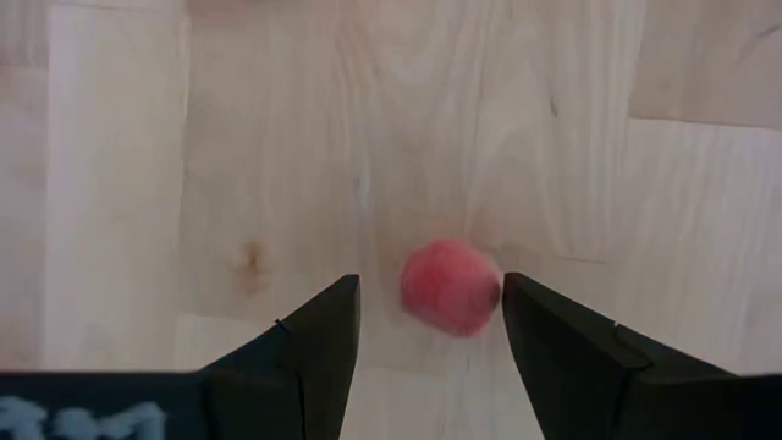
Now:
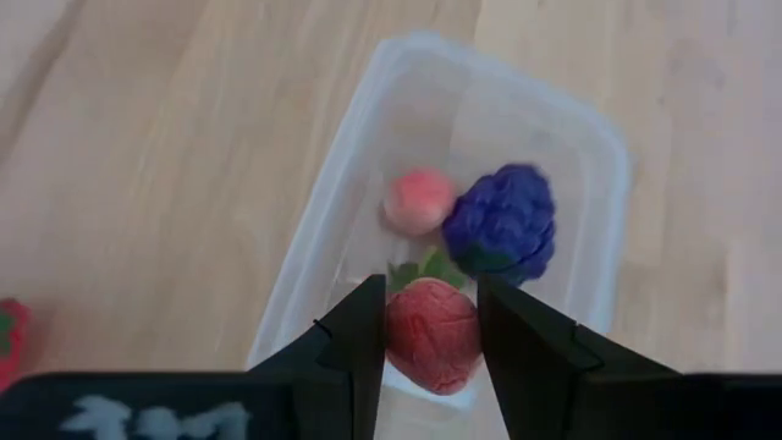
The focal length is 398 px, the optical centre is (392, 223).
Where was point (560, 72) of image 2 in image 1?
out of view
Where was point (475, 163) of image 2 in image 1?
out of view
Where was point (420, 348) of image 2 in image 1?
moved
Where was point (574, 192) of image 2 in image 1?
out of view
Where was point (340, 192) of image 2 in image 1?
out of view
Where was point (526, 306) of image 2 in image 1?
on the gripper
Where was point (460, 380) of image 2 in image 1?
moved
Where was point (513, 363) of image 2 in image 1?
on the gripper
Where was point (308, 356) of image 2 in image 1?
on the gripper
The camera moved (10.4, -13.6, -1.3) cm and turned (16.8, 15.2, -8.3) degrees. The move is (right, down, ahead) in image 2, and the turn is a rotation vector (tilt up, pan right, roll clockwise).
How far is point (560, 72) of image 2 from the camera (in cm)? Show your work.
In image 1: out of view, so can't triangulate
Depth: about 24.1 cm
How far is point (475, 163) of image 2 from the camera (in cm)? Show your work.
In image 1: out of view, so can't triangulate
Depth: about 21.5 cm
